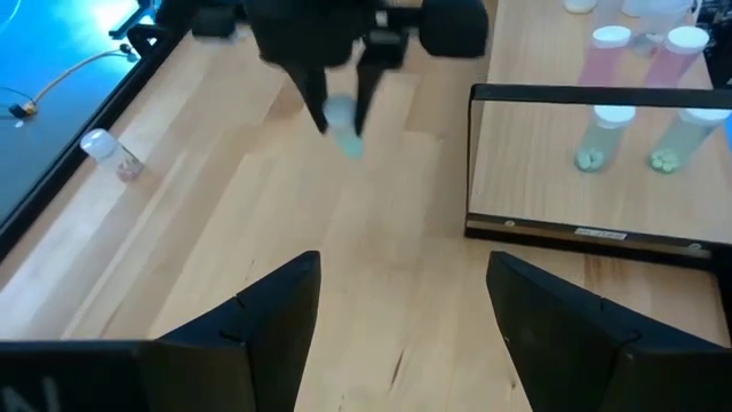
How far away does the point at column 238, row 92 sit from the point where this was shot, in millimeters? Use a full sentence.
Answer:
From the viewpoint of this photo, the point at column 238, row 92 is 534 mm away.
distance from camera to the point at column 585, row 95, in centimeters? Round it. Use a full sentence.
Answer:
Relative to the camera, the point at column 585, row 95 sits at a depth of 18 cm.
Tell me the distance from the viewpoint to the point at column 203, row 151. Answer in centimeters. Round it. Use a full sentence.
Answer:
The camera is separated from the point at column 203, row 151 by 48 cm.
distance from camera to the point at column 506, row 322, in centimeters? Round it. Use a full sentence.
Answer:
The point at column 506, row 322 is at a depth of 9 cm.
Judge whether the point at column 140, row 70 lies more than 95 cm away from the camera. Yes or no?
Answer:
No.
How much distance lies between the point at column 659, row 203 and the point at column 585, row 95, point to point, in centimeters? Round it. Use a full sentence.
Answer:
The vector from the point at column 659, row 203 to the point at column 585, row 95 has a length of 17 cm.
